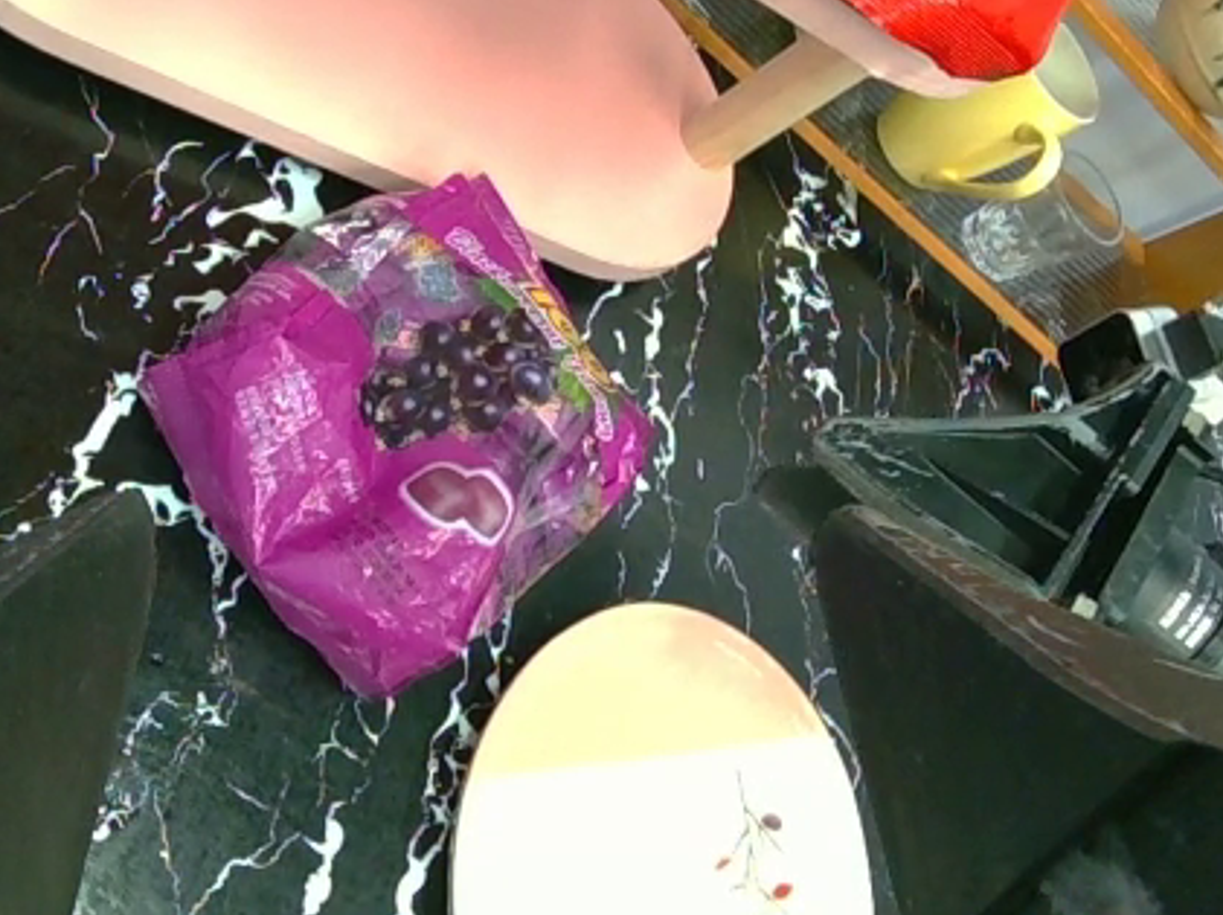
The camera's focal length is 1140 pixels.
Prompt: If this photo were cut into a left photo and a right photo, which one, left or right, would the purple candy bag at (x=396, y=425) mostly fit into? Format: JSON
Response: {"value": "left"}

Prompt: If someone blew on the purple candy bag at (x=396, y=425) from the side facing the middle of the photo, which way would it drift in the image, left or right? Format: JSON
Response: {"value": "left"}

